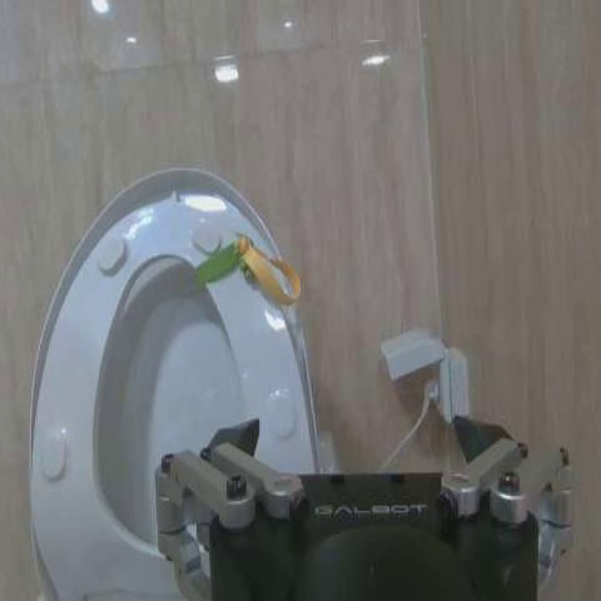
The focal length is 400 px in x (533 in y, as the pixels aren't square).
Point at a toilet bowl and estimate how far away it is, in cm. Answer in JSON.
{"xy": [154, 362], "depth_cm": 61.5}
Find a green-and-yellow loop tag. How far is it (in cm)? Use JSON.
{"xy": [241, 253], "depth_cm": 53.5}
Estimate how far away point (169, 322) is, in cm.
61.9
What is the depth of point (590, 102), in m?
0.401
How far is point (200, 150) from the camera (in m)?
0.855
